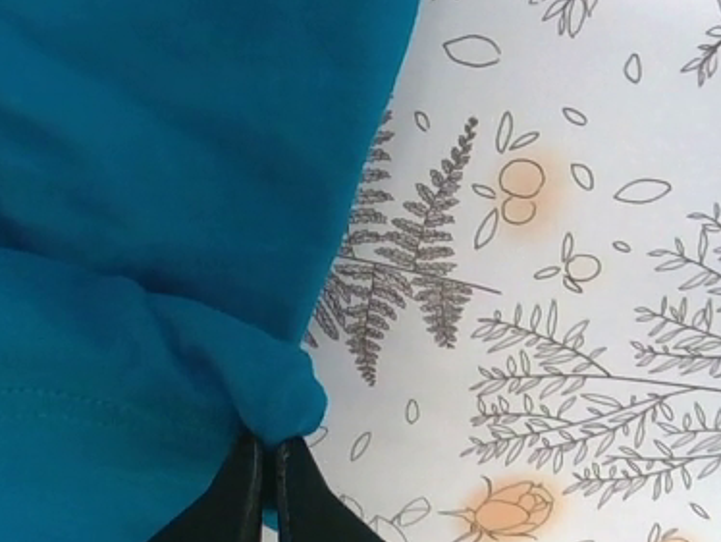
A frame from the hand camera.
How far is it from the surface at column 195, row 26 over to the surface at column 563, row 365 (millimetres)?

That's roughly 106 millimeters.

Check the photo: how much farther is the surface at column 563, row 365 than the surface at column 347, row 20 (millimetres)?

Just about 39 millimeters.

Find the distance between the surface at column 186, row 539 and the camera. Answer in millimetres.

Approximately 86 millimeters.

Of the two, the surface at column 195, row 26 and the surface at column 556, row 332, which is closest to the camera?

The surface at column 195, row 26 is nearer.

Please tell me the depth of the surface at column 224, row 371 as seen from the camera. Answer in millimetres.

I'd say 137 millimeters.

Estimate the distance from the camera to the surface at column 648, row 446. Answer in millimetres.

Its depth is about 183 millimeters.

